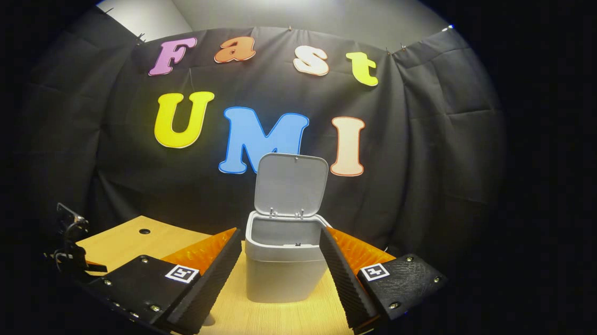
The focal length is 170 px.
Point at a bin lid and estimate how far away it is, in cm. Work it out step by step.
Position in the image: (291, 173)
Endpoints: (256, 182), (324, 188)
Apparent size = sqrt((324 - 256)^2 + (188 - 182)^2) = 68 px
Physical size: about 19.3 cm
Distance = focal length * physical size / apparent size = 170 * 19.3 / 68 = 48.2 cm
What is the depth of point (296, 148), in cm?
67.8
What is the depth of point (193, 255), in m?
0.088
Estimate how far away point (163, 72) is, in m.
0.611
